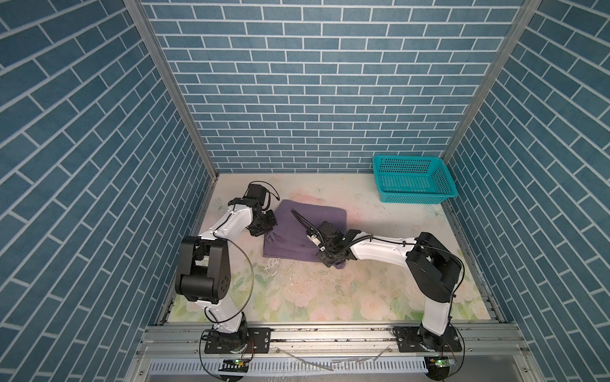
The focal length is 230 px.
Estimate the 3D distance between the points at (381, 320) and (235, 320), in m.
0.480
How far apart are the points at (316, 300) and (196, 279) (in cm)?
48.0
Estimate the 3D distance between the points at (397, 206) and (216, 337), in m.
0.869
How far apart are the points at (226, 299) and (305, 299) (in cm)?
34.4
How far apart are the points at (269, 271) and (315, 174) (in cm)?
56.6
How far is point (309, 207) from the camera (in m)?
1.135
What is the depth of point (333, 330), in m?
0.785
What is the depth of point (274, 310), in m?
0.812
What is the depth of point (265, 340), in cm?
74.8
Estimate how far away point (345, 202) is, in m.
1.121
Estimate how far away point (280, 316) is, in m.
0.806
